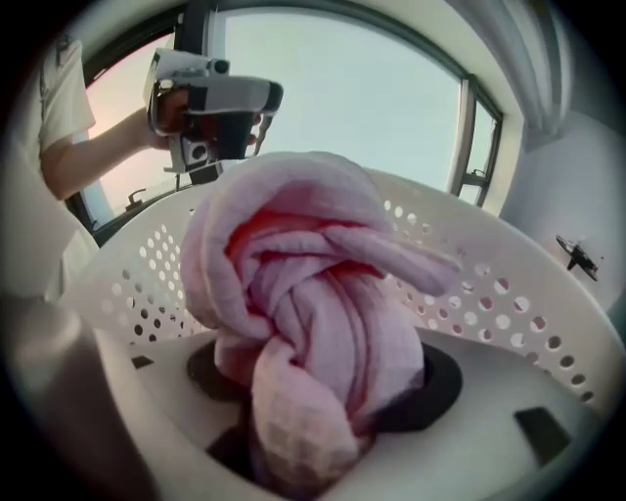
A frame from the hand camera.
What is the depth value of the surface at x=404, y=147? 26.2 in or so.
What is the depth value of the surface at x=429, y=179? 33.4 in or so.
What is the depth value of the surface at x=368, y=132? 22.8 in or so.
What is the depth value of the surface at x=275, y=139? 19.7 in or so.
What is the depth value of the surface at x=291, y=148? 21.2 in or so.
What is the depth value of the surface at x=341, y=152? 23.9 in or so.
